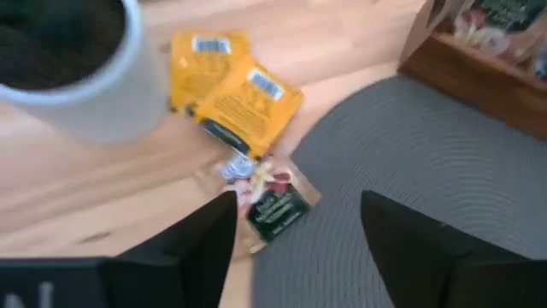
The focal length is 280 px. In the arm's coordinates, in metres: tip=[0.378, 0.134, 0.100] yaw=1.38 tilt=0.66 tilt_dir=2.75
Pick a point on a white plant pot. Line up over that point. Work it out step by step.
White plant pot: at (77, 68)
Spot straight below the gripper: (269, 222)
Offset right in the image ≈ -0.116 m
Offset up in the image ≈ 0.079 m
Image right, in the arm's axes = (cos(yaw), sin(yaw)) = (cos(1.38), sin(1.38)) = (0.190, 0.982)
Image up, in the arm's axes = (-sin(yaw), cos(yaw)) = (-0.982, 0.190)
Move = offset right × image right + offset up × image up = -0.116 × (0.190, 0.982) + 0.079 × (-0.982, 0.190) = (-0.100, -0.099) m
New position = tip + move = (0.378, 0.134) + (-0.100, -0.099) = (0.278, 0.035) m
Distance to move = √((-0.100)² + (-0.099)²) = 0.141 m
Lined up before moving (within 0.02 m)? 0.141 ≥ 0.02, so no
